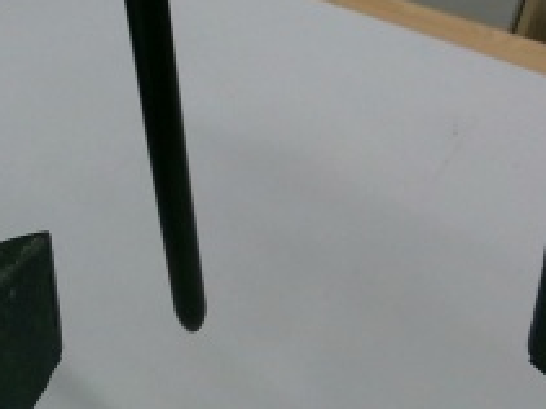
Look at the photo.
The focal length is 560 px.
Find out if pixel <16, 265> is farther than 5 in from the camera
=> No.
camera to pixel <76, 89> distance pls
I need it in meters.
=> 0.33 m.
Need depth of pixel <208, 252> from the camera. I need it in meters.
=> 0.23 m.
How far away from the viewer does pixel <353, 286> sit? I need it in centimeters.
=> 22 cm.
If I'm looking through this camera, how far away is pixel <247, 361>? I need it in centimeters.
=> 19 cm.
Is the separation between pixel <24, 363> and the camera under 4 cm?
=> No.
